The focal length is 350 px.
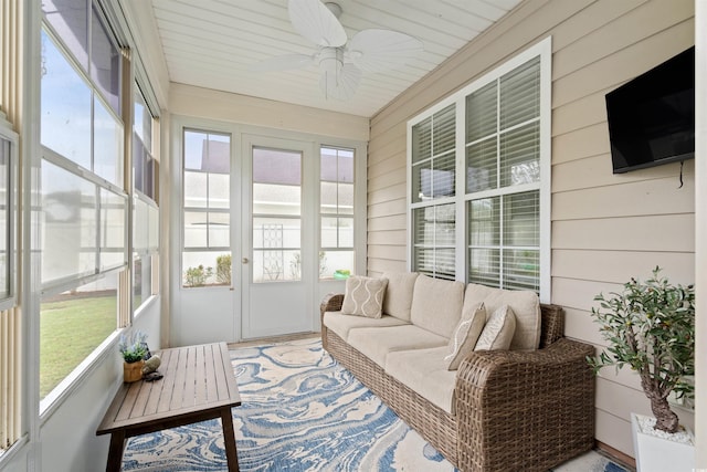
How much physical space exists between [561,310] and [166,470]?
254 centimetres

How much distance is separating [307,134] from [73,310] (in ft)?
11.1

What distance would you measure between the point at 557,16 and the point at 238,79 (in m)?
2.97

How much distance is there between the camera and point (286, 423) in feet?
7.82

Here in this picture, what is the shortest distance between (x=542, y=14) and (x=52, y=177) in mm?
2978

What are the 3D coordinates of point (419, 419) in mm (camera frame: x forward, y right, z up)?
(2207, 420, -1171)

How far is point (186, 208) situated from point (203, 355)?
2.11 meters

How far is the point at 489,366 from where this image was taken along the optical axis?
5.71 feet

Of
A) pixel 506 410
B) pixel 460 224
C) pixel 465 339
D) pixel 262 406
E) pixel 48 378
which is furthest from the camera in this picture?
pixel 460 224

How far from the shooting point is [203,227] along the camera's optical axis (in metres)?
4.05

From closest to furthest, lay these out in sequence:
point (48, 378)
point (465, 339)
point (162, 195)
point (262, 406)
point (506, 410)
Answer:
point (48, 378)
point (506, 410)
point (465, 339)
point (262, 406)
point (162, 195)

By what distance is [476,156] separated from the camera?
3053 millimetres

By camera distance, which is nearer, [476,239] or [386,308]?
[476,239]

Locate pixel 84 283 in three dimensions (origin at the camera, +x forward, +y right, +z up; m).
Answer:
(1.52, -1.18, -0.21)

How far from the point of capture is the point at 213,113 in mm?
4016

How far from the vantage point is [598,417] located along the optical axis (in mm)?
2074

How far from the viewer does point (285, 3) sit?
2.51 metres

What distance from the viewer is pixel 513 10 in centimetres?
260

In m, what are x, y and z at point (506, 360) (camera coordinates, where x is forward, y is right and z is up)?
(1.78, 0.79, -0.64)

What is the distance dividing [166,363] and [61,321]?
893 mm

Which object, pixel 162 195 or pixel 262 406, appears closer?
pixel 262 406

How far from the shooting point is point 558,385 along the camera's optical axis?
75.8 inches

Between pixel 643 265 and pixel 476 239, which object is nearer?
pixel 643 265
